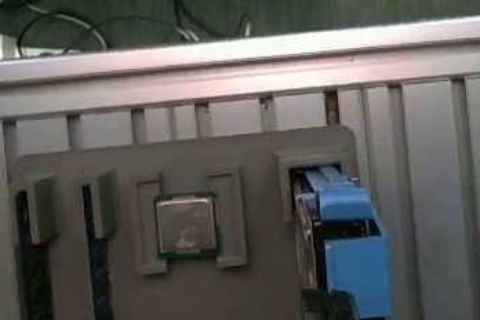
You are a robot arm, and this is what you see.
> With the gripper opened to 2 cm, will the processor fit between the fingers? (Y/N)
N.
> Which of the two, the disk or the processor, is further from the camera?
processor
> Along the viewing direction, how far away is the grey tray? Answer in centimetres. Digits only.
32.6
